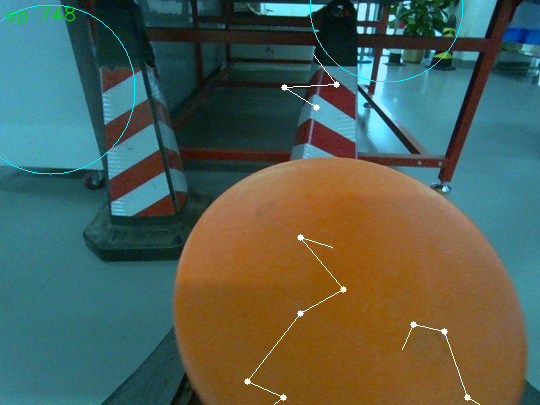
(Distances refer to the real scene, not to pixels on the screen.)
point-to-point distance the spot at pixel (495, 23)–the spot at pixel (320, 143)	688 millimeters
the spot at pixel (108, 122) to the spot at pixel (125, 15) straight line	251 millimeters
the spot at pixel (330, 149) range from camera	945 millimeters
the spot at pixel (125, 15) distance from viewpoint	771 millimeters
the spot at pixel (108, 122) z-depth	847 millimeters
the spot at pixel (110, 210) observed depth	956 millimeters
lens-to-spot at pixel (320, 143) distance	933 millimeters
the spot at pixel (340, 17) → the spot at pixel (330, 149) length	330 millimeters
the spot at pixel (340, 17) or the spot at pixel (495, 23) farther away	The spot at pixel (495, 23)
